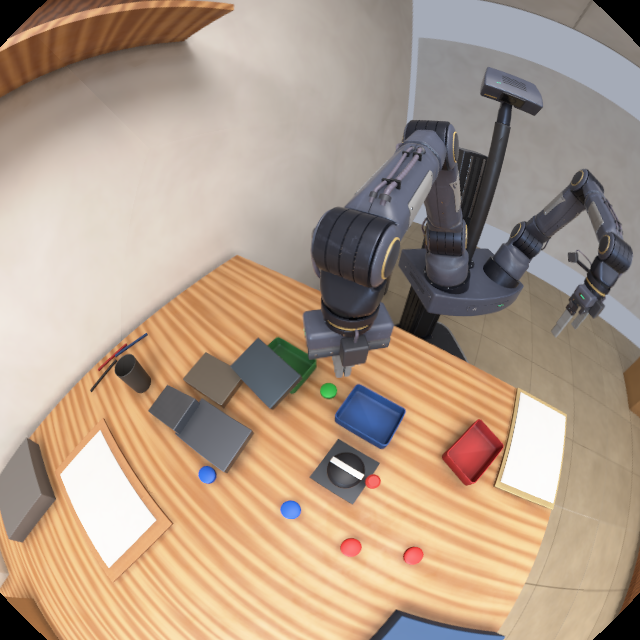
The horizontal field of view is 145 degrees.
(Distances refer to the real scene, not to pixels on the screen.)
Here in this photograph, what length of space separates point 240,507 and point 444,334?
130.8cm

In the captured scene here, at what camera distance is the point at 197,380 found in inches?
22.42

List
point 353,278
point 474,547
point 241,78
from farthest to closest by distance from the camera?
point 241,78
point 474,547
point 353,278

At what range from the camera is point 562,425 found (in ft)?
1.444

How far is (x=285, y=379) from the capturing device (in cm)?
53.9

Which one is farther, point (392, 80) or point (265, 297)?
point (392, 80)

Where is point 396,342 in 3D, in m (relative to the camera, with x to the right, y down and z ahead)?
(0.212, 0.062, 0.680)

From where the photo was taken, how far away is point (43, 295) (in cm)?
39.3

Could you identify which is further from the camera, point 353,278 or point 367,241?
point 353,278

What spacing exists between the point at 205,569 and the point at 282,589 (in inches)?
6.13

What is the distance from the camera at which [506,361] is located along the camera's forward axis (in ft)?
4.810

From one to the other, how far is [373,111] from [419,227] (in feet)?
5.757

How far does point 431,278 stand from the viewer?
28.81 inches

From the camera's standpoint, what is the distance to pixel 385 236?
0.658 ft

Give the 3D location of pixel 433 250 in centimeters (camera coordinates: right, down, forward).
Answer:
(31.9, -19.5, 64.6)

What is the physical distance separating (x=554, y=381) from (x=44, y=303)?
2.765 metres

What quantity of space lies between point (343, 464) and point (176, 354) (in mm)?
540

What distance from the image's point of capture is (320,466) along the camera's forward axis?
453mm

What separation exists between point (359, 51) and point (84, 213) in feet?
5.234

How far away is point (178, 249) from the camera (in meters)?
0.763

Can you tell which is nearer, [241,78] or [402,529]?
[402,529]

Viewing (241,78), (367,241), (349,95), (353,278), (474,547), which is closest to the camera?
(367,241)

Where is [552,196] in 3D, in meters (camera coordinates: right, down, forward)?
(3.239, -1.720, 2.156)
